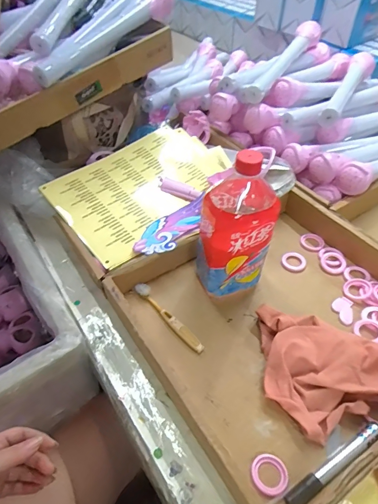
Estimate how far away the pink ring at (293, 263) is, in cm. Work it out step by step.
Edges: (280, 262), (306, 262)
Real size parallel to the image plane ≈ 4.2 cm
Size in the image = 306 − 280 = 26 px
Focal length ≈ 350 px
Distance = focal length × real size / size in the image = 350 × 4.2 / 26 = 56.5 cm
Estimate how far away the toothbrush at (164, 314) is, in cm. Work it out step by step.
Edges: (137, 284), (202, 352)
Real size parallel to the image plane ≈ 13.5 cm
Size in the image = √((202 − 137)² + (352 − 284)²) = 94 px
Distance = focal length × real size / size in the image = 350 × 13.5 / 94 = 50.3 cm
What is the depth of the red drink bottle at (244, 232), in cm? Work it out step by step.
Edges: (258, 150), (212, 297)
Real size parallel to the image plane ≈ 20.8 cm
Size in the image = √((258 − 212)² + (297 − 150)²) = 154 px
Distance = focal length × real size / size in the image = 350 × 20.8 / 154 = 47.3 cm
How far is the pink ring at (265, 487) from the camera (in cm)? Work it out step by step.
Edges: (269, 453), (269, 497)
Real size parallel to the image plane ≈ 4.7 cm
Size in the image = 497 − 453 = 44 px
Distance = focal length × real size / size in the image = 350 × 4.7 / 44 = 37.4 cm
